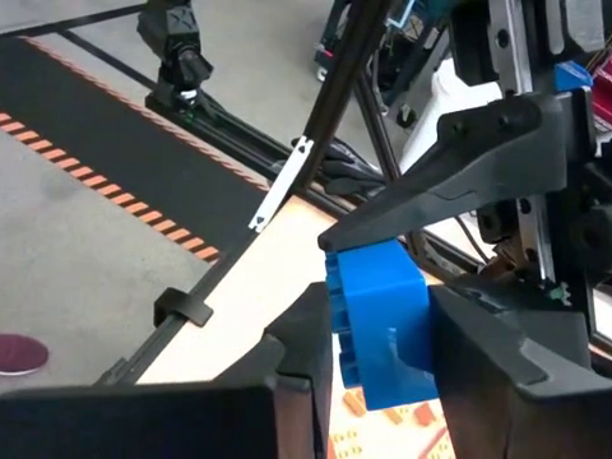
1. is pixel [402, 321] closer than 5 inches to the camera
Yes.
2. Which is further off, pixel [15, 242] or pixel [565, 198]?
Pixel [15, 242].
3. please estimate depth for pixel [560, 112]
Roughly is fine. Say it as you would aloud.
Five inches.
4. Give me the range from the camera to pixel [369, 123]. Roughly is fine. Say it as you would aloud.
Twenty-one inches.
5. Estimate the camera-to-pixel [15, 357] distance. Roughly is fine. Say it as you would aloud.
Forty-three inches.
